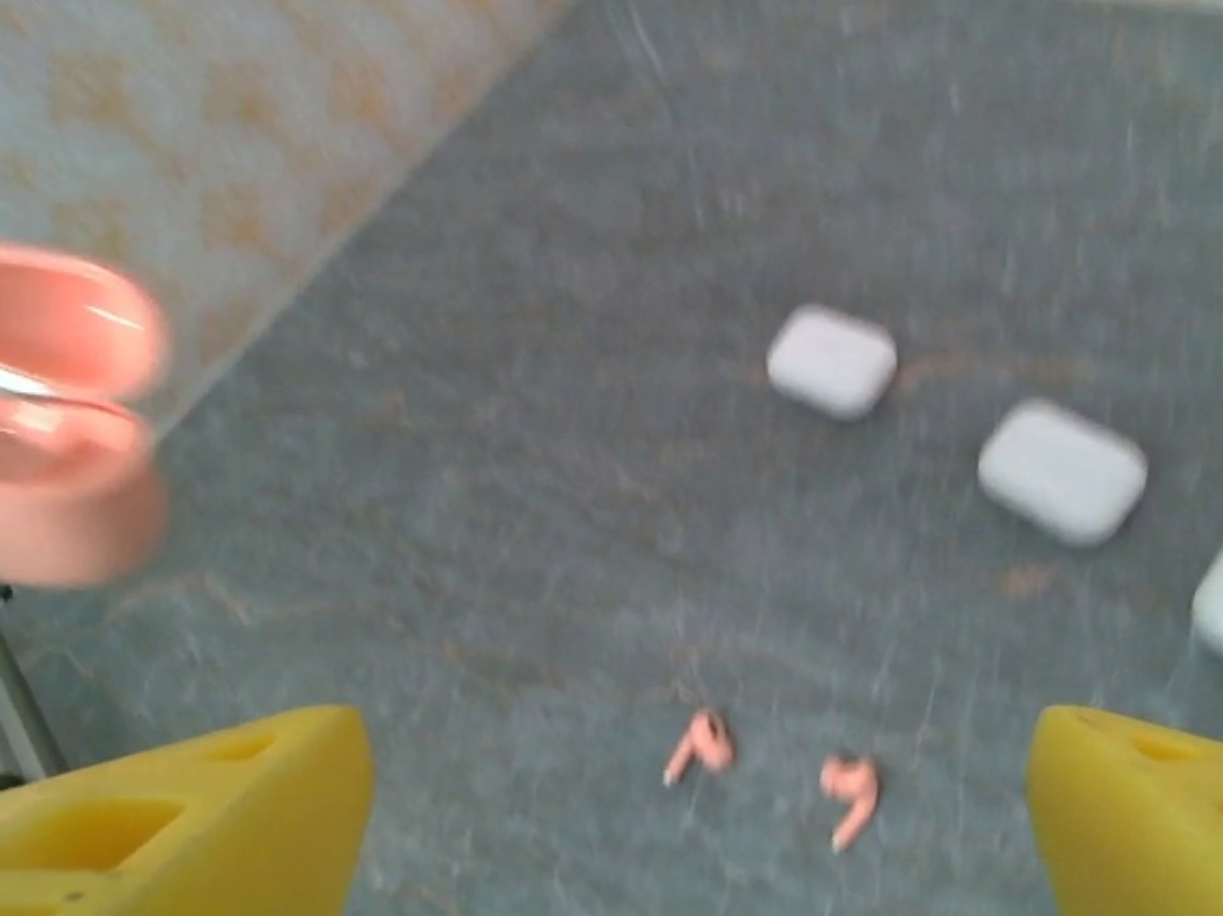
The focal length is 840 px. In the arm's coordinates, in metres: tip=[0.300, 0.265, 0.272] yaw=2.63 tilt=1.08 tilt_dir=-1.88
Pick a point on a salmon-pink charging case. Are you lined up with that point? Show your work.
Salmon-pink charging case: pixel (82, 498)
Where the gripper would land if lowered straight down: (953, 910)
Error right in the image ≈ -0.088 m
Error up in the image ≈ 0.037 m
Image right, in the arm's axes = (cos(yaw), sin(yaw)) = (cos(2.63), sin(2.63)) = (-0.872, 0.490)
Image up, in the arm's axes = (-sin(yaw), cos(yaw)) = (-0.490, -0.872)
Move = error right · image right + error up · image up = -0.088 · (-0.872, 0.490) + 0.037 · (-0.490, -0.872) = (0.059, -0.075) m
Goal = tip + move = (0.300, 0.265) + (0.059, -0.075) = (0.359, 0.190) m
Distance to move = √(0.059² + (-0.075)²) = 0.095 m
Lined up (within 0.02 m)? 0.095 ≥ 0.02, so no
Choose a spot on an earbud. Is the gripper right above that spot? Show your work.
Earbud: pixel (850, 779)
Where the gripper would land if lowered straight down: (953, 910)
Error right in the image ≈ -0.029 m
Error up in the image ≈ 0.043 m
Image right, in the arm's axes = (cos(yaw), sin(yaw)) = (cos(2.63), sin(2.63)) = (-0.872, 0.490)
Image up, in the arm's axes = (-sin(yaw), cos(yaw)) = (-0.490, -0.872)
Move = error right · image right + error up · image up = -0.029 · (-0.872, 0.490) + 0.043 · (-0.490, -0.872) = (0.004, -0.052) m
Goal = tip + move = (0.300, 0.265) + (0.004, -0.052) = (0.304, 0.213) m
Distance to move = √(0.004² + (-0.052)²) = 0.052 m
Lined up (within 0.02 m)? 0.052 ≥ 0.02, so no
